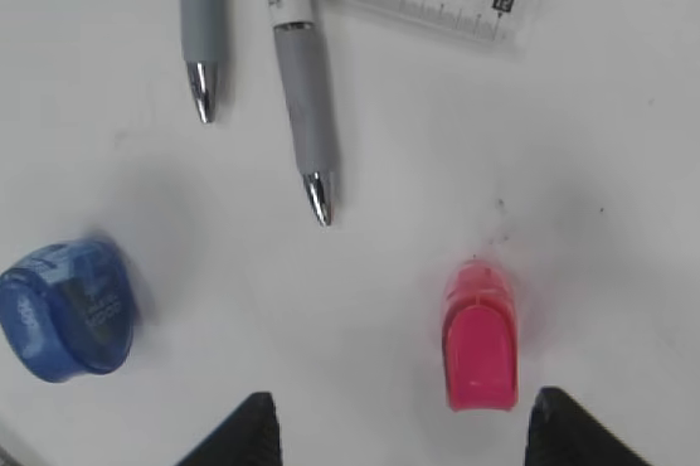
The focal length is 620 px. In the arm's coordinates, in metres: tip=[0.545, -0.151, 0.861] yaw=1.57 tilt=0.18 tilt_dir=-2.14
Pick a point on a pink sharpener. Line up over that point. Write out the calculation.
Pink sharpener: pixel (480, 346)
Where the gripper would land: (429, 284)
Offset right in the image ≈ 0.016 m
Offset up in the image ≈ -0.003 m
Image right, in the arm's axes = (cos(yaw), sin(yaw)) = (cos(1.57), sin(1.57)) = (0.001, 1.000)
Image up, in the arm's axes = (-sin(yaw), cos(yaw)) = (-1.000, 0.001)
Move = offset right · image right + offset up · image up = 0.016 · (0.001, 1.000) + (-0.003) · (-1.000, 0.001) = (0.003, 0.016) m
Goal = tip + move = (0.545, -0.151) + (0.003, 0.016) = (0.548, -0.135) m
Length of the move = √(0.003² + 0.016²) = 0.016 m
Lined up before the move (within 0.02 m)? 0.016 < 0.02, so yes
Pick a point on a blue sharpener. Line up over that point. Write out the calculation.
Blue sharpener: pixel (71, 310)
Where the gripper would land: (429, 284)
Offset right in the image ≈ -0.097 m
Offset up in the image ≈ -0.001 m
Image right, in the arm's axes = (cos(yaw), sin(yaw)) = (cos(1.57), sin(1.57)) = (0.001, 1.000)
Image up, in the arm's axes = (-sin(yaw), cos(yaw)) = (-1.000, 0.001)
Move = offset right · image right + offset up · image up = -0.097 · (0.001, 1.000) + (-0.001) · (-1.000, 0.001) = (0.001, -0.097) m
Goal = tip + move = (0.545, -0.151) + (0.001, -0.097) = (0.546, -0.248) m
Length of the move = √(0.001² + (-0.097)²) = 0.097 m
Lined up before the move (within 0.02 m)? 0.097 ≥ 0.02, so no
